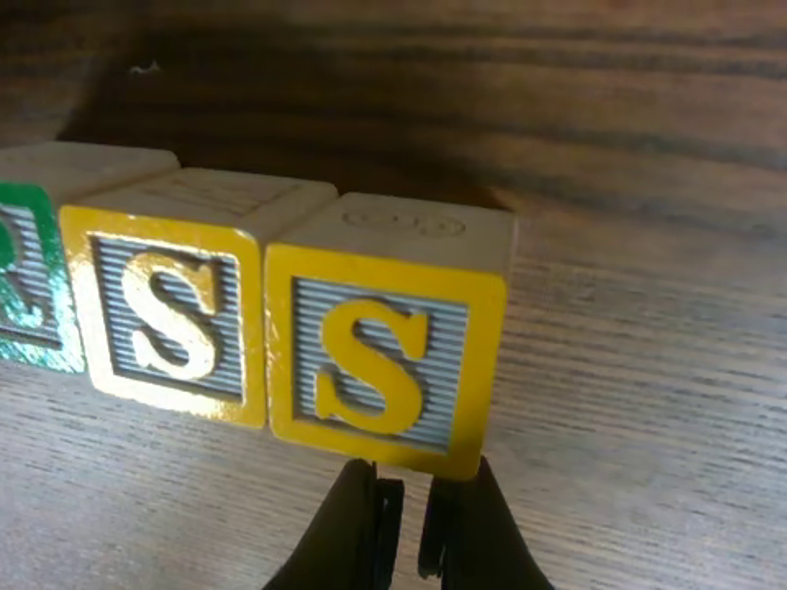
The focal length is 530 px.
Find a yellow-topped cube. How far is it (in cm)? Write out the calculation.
Location: (387, 269)
Edges: (267, 314), (497, 347)
Span in pixels = sqrt((497 - 267)^2 + (347 - 314)^2) = 232 px
Real span: about 2.9 cm
Distance from the camera = focal length * real span / span in pixels = 530 * 2.9 / 232 = 6.6 cm
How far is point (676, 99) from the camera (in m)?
0.074
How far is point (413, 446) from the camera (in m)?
0.071
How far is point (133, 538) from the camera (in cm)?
14.7
